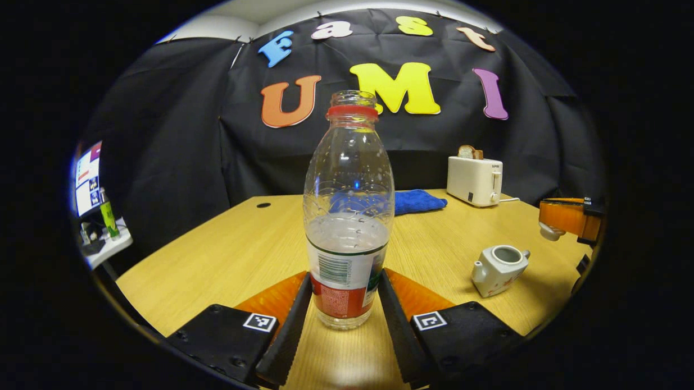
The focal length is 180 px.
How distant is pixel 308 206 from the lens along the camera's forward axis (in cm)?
10.4

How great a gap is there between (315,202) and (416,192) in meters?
0.517

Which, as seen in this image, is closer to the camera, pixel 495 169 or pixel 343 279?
pixel 343 279

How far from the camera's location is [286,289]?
0.107 meters

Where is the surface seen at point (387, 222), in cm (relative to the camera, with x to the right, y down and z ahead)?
(2.4, 1.9, 10.4)

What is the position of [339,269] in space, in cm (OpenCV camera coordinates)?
(-0.5, 5.2, 10.2)

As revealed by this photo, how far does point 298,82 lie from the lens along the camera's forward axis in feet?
2.098

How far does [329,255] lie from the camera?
0.100 m

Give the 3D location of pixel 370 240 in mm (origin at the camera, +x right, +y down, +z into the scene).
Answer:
(14, 30, 99)

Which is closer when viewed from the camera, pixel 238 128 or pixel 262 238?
pixel 262 238

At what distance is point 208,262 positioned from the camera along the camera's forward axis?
0.786 feet

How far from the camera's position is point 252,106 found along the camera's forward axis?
677mm

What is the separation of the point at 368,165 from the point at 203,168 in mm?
864

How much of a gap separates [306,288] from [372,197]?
91 mm

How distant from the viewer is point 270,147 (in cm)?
70.0

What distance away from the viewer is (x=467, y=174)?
1.466 feet

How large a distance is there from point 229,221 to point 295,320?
49.9cm

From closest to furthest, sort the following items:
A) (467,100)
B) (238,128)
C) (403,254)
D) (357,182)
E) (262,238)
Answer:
(357,182), (403,254), (262,238), (467,100), (238,128)

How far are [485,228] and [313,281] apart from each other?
385 millimetres

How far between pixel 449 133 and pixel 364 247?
71.4 cm

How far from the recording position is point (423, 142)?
0.615 m

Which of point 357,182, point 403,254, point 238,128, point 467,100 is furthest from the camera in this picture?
point 238,128
